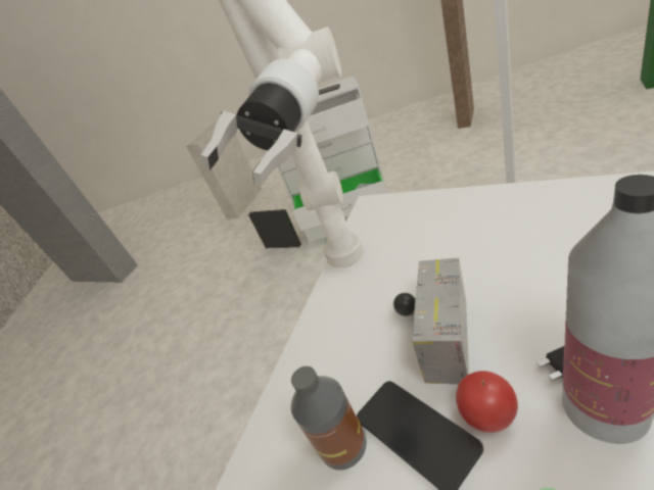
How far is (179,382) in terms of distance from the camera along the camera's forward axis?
196.1 centimetres

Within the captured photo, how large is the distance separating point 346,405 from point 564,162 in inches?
95.28

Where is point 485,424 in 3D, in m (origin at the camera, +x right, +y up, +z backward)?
(0.183, -0.207, -0.468)

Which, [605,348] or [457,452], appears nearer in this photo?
[605,348]

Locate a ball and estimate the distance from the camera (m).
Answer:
(404, 304), 0.660 m

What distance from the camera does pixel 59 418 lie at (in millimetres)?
2025

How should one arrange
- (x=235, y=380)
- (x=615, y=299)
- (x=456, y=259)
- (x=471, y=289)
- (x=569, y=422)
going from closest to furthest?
(x=615, y=299)
(x=569, y=422)
(x=456, y=259)
(x=471, y=289)
(x=235, y=380)

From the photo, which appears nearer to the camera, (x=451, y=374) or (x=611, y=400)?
(x=611, y=400)

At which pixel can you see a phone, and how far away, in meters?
[421, 436], 0.513 meters

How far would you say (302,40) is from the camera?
1.669 ft

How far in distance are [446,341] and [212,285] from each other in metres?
2.189

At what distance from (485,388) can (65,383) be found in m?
2.449

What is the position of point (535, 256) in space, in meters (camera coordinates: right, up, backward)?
(0.359, -0.020, -0.697)

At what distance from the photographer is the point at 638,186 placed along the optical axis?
0.304 metres

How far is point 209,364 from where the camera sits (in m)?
1.987

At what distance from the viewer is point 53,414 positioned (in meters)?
2.056

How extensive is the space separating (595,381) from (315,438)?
30.3 cm

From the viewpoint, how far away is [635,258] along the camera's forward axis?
314mm

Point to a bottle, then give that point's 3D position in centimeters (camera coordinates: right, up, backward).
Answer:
(327,419), at (0.1, -19.6, -45.8)

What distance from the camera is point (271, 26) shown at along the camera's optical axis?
0.504 metres
